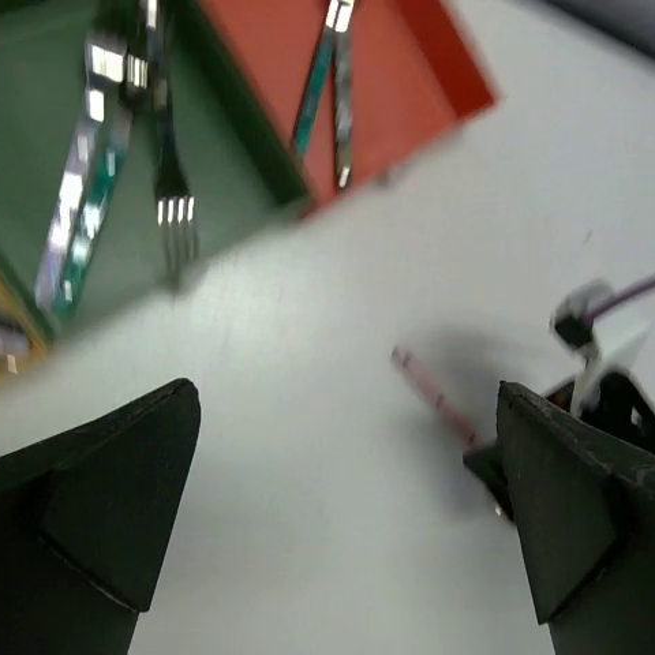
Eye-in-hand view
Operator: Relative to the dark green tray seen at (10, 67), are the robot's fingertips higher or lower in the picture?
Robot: Lower
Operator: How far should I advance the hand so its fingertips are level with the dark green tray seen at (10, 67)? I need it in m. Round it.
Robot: About 0.26 m
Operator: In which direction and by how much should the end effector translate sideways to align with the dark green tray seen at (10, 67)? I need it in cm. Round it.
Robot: Left 22 cm
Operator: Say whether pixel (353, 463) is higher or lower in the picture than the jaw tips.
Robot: Lower
